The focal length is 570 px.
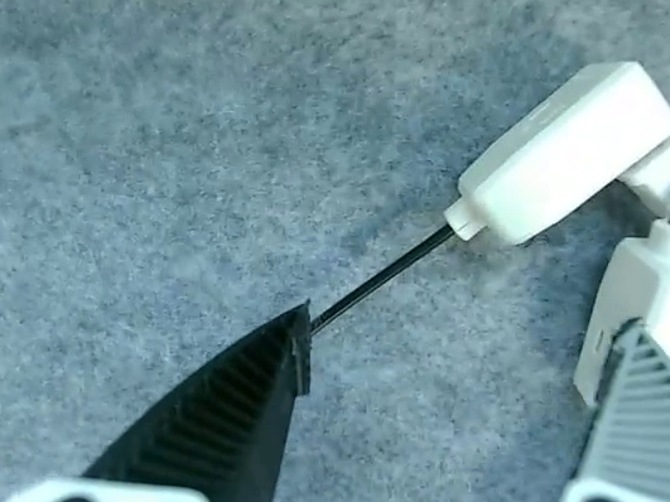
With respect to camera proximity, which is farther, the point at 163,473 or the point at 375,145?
the point at 375,145

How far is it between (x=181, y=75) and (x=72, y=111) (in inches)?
1.60

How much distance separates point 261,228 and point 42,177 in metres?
0.080

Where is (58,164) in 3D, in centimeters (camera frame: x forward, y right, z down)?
(19.6, -9.4, -3.0)

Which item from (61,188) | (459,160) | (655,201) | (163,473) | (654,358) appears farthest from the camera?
(61,188)

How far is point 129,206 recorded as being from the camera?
0.193 m

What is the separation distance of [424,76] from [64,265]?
138mm

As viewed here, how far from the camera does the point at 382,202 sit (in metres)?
0.176

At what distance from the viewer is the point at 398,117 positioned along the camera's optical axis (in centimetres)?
17.1

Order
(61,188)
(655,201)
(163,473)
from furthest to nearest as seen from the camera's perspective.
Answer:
(61,188)
(655,201)
(163,473)

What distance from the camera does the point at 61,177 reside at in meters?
0.196

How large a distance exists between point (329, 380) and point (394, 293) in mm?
37

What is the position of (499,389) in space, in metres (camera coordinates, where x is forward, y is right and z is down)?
(0.178, 0.051, 0.043)

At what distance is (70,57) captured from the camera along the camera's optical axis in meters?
0.189

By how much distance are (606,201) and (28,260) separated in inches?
7.55

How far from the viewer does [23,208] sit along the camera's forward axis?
20.1cm

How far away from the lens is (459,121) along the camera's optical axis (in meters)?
0.168

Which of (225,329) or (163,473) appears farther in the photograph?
(225,329)

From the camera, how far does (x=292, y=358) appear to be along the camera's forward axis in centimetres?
11.9

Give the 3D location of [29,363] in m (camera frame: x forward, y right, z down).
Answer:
(0.212, -0.112, 0.042)

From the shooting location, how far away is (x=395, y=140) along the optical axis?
17.2 cm

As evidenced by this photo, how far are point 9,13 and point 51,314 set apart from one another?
4.08 inches

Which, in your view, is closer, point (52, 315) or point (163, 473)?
point (163, 473)
